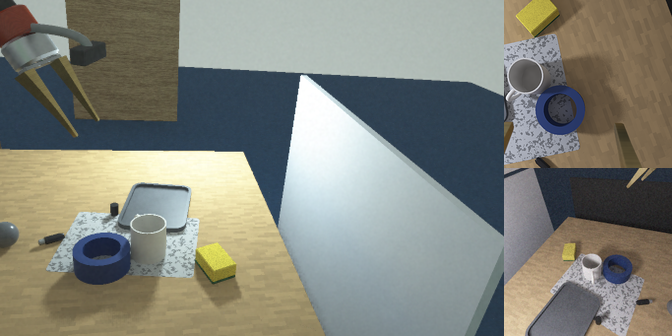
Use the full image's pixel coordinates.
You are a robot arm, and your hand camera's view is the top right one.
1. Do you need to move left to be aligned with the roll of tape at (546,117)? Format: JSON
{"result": true}
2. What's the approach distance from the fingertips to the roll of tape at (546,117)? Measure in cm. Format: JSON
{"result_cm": 22.4}
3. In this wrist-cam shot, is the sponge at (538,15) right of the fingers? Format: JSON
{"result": false}
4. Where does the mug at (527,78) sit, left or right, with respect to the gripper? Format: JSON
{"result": "left"}
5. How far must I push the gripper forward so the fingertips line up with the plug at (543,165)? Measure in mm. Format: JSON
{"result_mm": 170}
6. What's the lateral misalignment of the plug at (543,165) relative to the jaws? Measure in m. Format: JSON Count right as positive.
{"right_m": -0.081}
